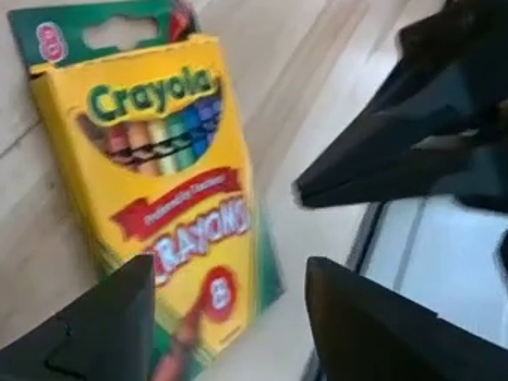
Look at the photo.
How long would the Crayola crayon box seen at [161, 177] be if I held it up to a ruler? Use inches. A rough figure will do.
Looks like 4 inches.
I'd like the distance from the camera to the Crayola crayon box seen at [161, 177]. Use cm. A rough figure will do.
Roughly 14 centimetres from the viewpoint.
